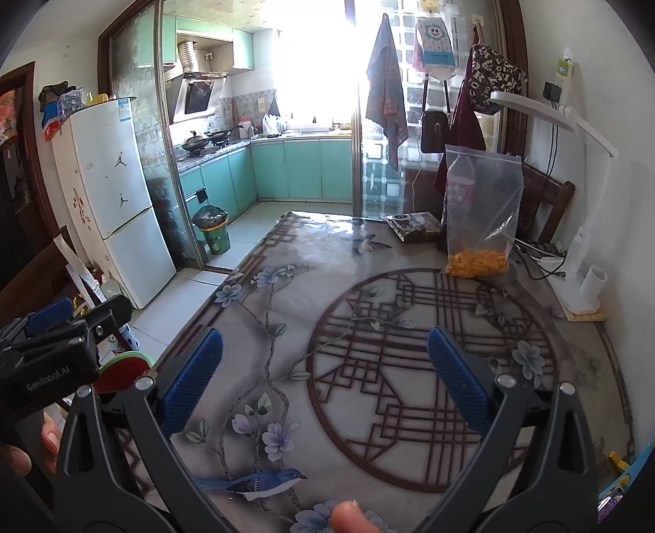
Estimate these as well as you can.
What distance separates point (421, 295) from the camera (millimeters)?
448 mm

Quick one: depth of point (460, 155) (millimeters)?
431 mm

between point (287, 98) and point (163, 201) which is further from camera
Point (287, 98)

